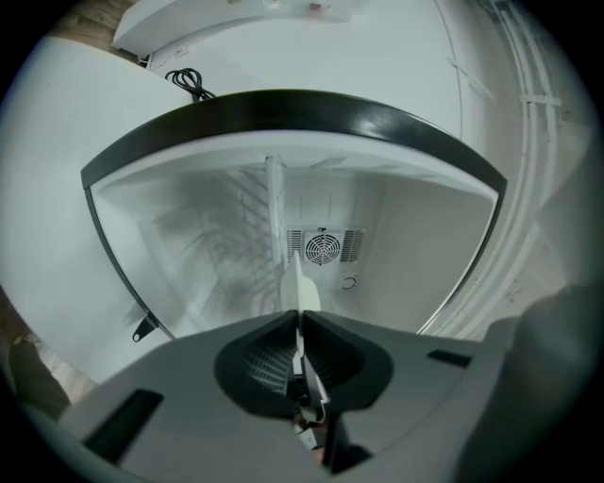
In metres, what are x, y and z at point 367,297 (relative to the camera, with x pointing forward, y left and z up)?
(0.355, -0.181, -0.156)

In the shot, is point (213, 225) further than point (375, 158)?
Yes

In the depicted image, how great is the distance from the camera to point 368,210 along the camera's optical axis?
0.295 metres

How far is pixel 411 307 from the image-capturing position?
20.8 cm

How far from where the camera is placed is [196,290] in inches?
8.80

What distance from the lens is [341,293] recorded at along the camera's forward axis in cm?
40.9

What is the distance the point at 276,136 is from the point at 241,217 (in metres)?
0.255

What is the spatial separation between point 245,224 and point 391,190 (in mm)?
312

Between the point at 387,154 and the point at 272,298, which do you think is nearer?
the point at 387,154

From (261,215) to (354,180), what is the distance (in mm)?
201

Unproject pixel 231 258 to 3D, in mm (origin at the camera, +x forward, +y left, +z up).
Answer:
(329, 171, -42)

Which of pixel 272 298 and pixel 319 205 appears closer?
pixel 319 205

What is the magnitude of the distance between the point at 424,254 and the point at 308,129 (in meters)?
0.244

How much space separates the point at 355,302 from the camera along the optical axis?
39.1 centimetres

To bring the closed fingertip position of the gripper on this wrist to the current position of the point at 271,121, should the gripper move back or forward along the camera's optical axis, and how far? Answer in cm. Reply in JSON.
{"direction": "back", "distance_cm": 5.5}

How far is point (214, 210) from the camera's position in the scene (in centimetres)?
26.9

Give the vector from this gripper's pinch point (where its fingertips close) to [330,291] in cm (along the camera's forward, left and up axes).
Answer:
(29.5, -7.9, -9.6)

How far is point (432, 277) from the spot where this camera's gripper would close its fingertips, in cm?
20.1

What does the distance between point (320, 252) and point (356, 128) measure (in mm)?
282

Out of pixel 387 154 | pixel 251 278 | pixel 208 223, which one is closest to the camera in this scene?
pixel 387 154

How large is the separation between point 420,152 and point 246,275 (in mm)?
396

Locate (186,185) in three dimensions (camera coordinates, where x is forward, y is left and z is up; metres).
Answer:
(0.188, 0.188, 0.091)

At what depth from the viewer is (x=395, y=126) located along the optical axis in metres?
0.056

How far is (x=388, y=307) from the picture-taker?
0.886 ft

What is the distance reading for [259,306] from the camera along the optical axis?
37.1 centimetres

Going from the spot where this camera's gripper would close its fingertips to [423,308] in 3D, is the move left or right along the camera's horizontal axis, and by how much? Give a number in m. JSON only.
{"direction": "right", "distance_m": 0.194}

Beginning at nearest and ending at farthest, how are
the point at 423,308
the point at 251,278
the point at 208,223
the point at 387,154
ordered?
the point at 387,154 → the point at 423,308 → the point at 208,223 → the point at 251,278
